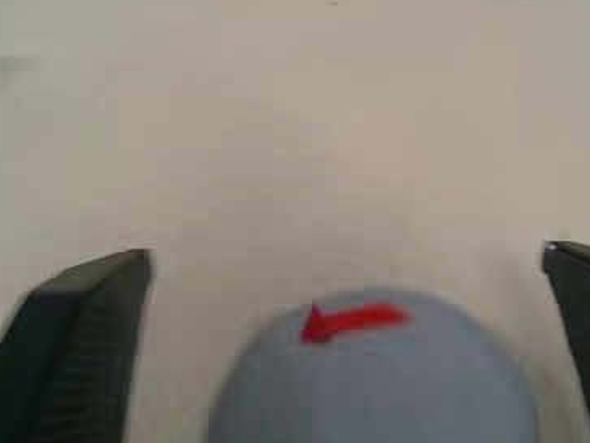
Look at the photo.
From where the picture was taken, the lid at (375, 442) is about 3.5 in away.
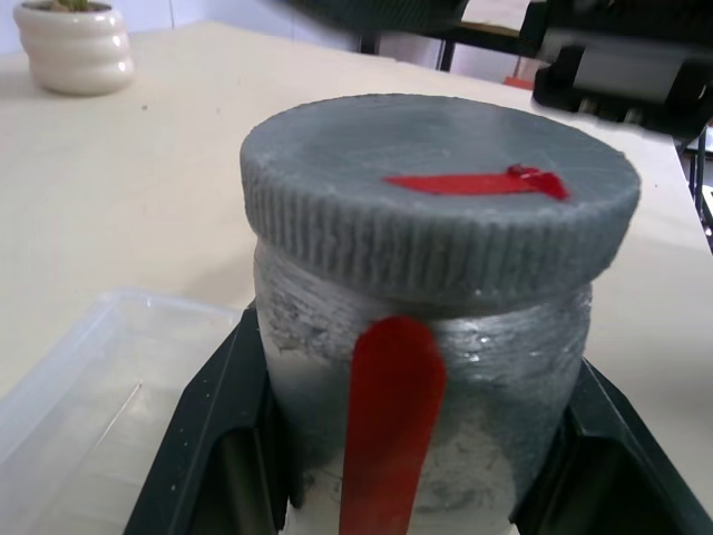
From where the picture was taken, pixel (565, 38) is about 3.7 in away.
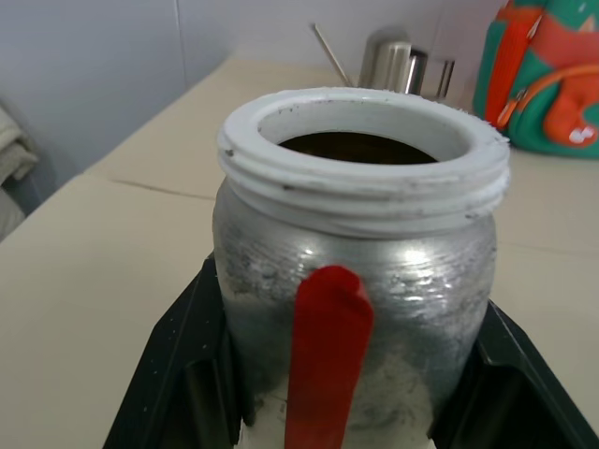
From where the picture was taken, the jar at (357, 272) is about 2.1 in away.
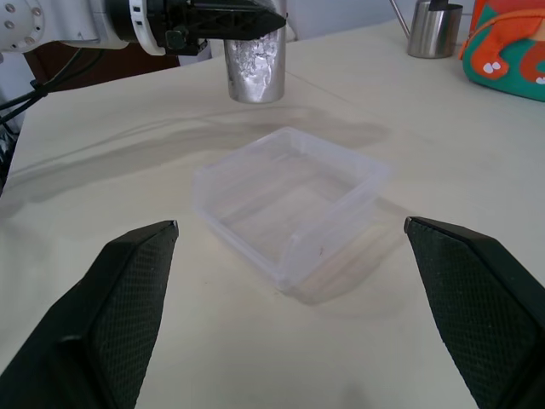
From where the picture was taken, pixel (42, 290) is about 9.6 in away.
